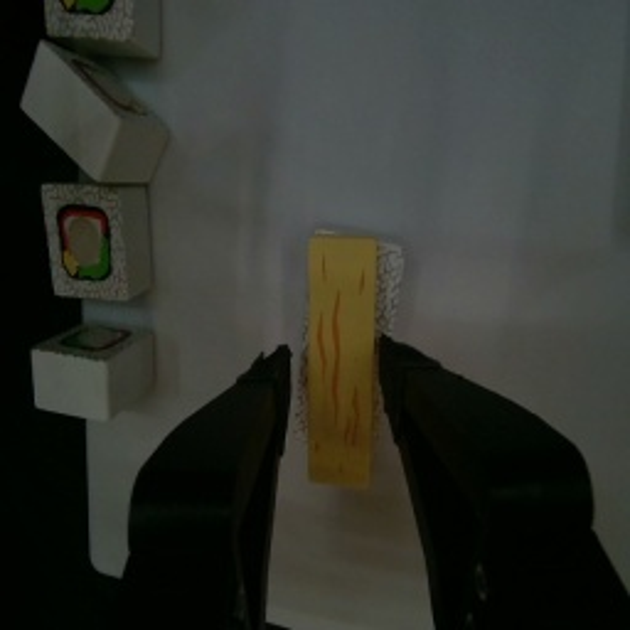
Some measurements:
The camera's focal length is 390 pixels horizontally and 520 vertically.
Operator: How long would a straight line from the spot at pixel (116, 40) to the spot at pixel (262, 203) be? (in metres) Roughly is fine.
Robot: Around 0.07 m
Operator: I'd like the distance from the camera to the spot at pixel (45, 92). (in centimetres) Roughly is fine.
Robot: Around 14 cm
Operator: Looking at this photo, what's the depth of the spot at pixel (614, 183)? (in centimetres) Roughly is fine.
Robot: Around 15 cm
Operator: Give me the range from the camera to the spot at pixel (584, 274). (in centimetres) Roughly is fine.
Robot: Around 15 cm
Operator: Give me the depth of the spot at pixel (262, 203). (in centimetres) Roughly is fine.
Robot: Around 17 cm
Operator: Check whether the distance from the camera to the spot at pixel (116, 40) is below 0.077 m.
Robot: Nope
